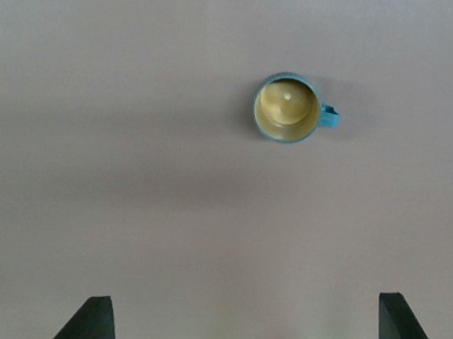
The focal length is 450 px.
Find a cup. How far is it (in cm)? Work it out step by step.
Pixel: (290, 110)
Edges: (263, 83), (310, 134)
Apparent size = sqrt((310 - 263)**2 + (134 - 83)**2) = 69 px
Physical size ~ 9.6 cm
Depth = focal length * physical size / apparent size = 450 * 9.6 / 69 = 62.6 cm
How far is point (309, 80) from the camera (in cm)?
62.3
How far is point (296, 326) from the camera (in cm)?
70.7
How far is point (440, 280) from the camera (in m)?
0.68
